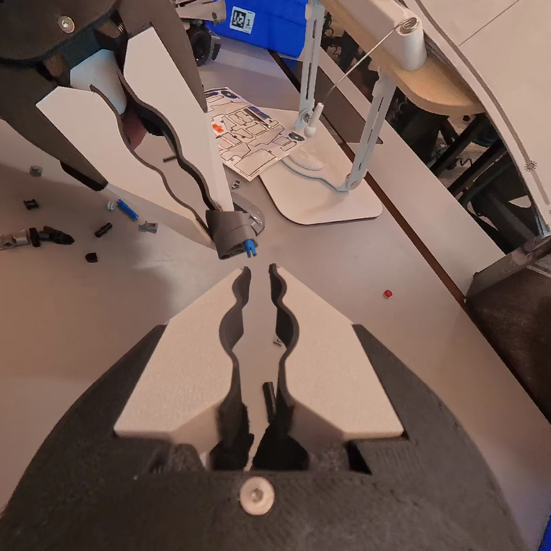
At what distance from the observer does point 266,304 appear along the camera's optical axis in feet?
0.86

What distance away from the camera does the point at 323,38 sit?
2.38 meters

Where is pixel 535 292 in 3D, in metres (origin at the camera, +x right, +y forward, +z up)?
(0.262, 0.308, -0.020)

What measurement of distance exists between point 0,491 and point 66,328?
3.73 inches

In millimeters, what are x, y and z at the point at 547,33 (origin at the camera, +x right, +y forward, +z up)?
(161, 194, 143)

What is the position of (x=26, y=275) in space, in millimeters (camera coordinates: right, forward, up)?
(-184, 202, -1)

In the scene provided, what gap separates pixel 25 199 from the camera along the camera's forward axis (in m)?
0.24

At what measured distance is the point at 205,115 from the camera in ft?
0.50

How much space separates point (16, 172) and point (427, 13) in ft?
1.13

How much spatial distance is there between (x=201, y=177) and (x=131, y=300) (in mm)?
121

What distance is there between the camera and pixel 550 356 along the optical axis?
0.30 meters

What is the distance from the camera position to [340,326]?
9.4cm

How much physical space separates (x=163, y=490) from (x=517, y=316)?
1.283ft

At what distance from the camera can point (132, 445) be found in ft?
0.18

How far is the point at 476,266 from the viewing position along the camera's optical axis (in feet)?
1.39

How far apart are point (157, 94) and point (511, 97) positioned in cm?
21.3

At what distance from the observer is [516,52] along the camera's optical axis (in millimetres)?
198

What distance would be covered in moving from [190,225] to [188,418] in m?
0.12
